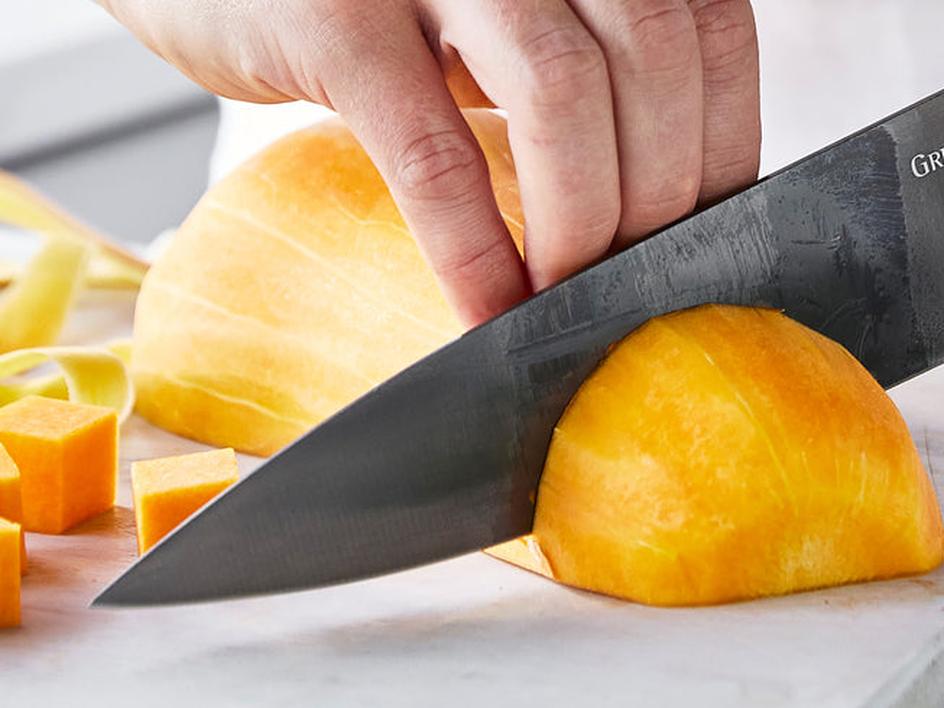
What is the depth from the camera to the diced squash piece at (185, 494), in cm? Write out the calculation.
Edge pixels: (131, 476), (239, 476)
Real size across the view ≈ 2.0 cm
Size in the image = 239 - 131 = 108 px
Focal length ≈ 5040 px
Distance from the camera = focal length × real size / size in the image = 5040 × 2.0 / 108 = 93.3 cm
